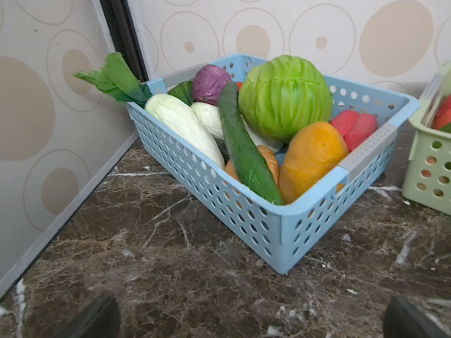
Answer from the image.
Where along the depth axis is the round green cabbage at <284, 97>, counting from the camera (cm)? 24.9
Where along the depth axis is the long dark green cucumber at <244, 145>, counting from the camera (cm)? 23.8
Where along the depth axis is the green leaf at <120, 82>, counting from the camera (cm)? 32.1
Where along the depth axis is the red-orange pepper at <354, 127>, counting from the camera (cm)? 27.7
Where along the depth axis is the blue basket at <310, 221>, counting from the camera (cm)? 21.1
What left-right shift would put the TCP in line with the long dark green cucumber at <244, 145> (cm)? left by 0.2
